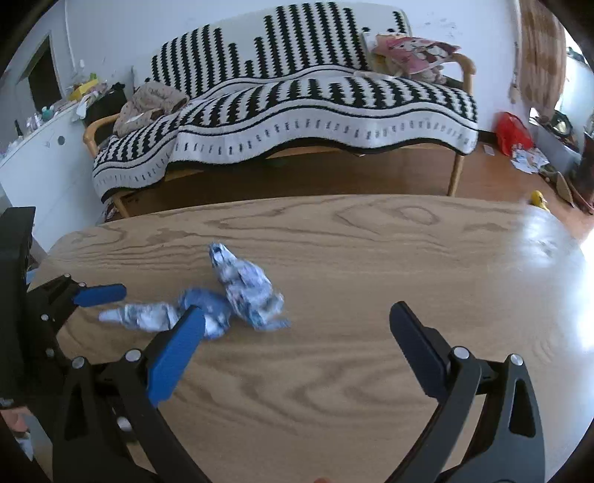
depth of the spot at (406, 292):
17.2 cm
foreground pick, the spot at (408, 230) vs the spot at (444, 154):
the spot at (408, 230)
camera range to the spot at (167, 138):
63.9 cm
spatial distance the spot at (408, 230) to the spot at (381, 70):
102.0 cm
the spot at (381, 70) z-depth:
78.8 cm
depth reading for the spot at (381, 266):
19.2 cm
